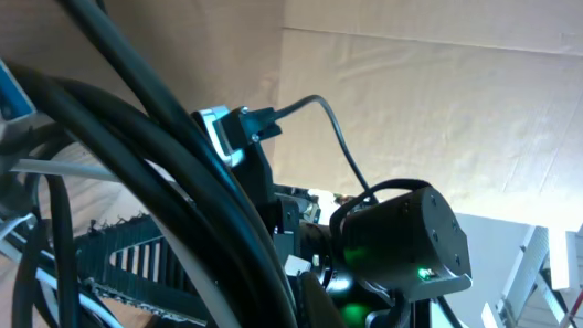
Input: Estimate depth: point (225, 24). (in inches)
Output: 19.7 in
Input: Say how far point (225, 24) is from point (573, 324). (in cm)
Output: 397.2 cm
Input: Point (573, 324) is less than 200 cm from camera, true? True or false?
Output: false
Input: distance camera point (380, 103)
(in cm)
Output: 87.2 cm
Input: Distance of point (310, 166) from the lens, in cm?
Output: 96.3 cm
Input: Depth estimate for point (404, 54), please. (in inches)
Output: 32.3 in
